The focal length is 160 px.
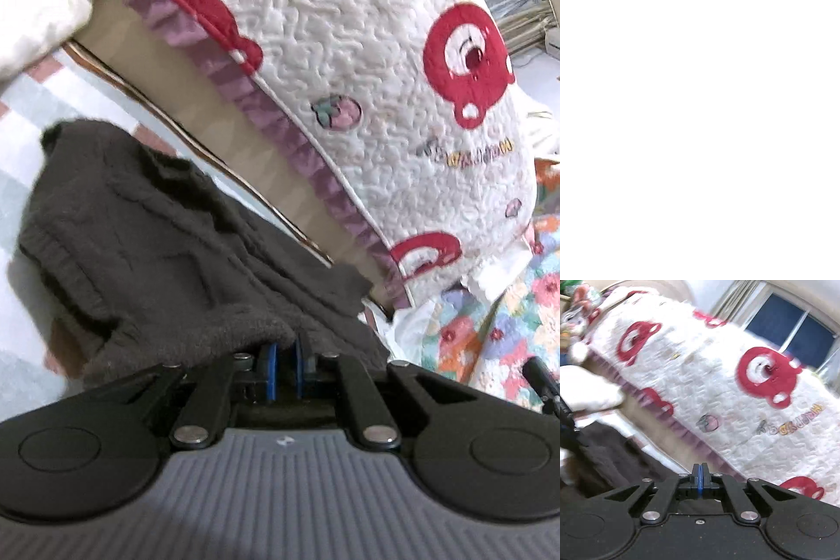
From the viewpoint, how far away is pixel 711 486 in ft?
0.311

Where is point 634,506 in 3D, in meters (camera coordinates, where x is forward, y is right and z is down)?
(0.062, -0.029, 0.037)

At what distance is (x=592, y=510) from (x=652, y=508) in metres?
0.026

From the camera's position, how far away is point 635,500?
0.065m

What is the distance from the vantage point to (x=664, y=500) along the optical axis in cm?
6.7

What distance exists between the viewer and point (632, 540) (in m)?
0.041

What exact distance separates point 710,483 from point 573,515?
0.261 feet

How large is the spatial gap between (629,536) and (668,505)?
2.4cm

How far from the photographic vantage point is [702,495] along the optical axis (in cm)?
9.2

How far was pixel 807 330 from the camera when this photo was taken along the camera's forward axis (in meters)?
1.741

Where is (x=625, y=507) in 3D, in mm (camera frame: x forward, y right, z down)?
(57, -31, 36)

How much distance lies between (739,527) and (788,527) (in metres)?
0.018

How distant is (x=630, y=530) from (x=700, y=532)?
0.024 metres

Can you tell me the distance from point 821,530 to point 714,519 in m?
0.042

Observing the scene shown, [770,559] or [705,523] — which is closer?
[770,559]

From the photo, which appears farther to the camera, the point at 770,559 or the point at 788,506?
the point at 788,506

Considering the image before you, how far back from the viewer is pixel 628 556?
3.3cm

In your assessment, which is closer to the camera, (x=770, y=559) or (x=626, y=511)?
(x=770, y=559)

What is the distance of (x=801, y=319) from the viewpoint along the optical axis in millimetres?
1744

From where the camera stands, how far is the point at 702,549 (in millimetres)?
40

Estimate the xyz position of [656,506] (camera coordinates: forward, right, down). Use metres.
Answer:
(0.061, -0.018, 0.036)
